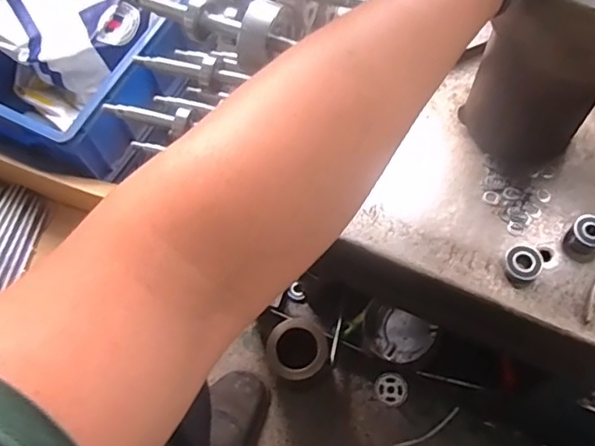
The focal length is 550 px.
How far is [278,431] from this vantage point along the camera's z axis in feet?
2.843

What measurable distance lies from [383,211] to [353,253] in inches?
14.64

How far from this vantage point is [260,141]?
9.54 inches

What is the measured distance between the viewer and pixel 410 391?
0.871 metres

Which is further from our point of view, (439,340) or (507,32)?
(439,340)

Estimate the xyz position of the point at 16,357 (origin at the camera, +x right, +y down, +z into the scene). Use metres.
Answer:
(-0.102, 0.049, 0.202)

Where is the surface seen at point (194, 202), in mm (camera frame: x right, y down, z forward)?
(-42, -9, 227)

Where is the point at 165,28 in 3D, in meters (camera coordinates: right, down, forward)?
(-0.206, -0.305, 0.863)

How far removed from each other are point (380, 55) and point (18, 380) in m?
0.216

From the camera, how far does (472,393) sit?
85.2 cm

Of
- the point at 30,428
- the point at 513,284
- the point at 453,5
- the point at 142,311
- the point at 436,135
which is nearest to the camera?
the point at 30,428

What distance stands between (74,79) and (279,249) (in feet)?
2.569

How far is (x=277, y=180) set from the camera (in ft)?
0.790

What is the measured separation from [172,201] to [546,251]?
40.2cm

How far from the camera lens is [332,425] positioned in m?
0.862

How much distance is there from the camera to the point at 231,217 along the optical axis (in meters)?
0.232

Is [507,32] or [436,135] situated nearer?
[507,32]

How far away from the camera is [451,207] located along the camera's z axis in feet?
1.757

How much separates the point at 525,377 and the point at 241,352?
0.456m

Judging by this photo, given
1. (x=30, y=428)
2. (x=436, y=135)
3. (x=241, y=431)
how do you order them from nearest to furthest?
(x=30, y=428) → (x=436, y=135) → (x=241, y=431)

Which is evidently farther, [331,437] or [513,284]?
[331,437]

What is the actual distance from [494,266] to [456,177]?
10.0 centimetres

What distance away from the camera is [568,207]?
0.528m
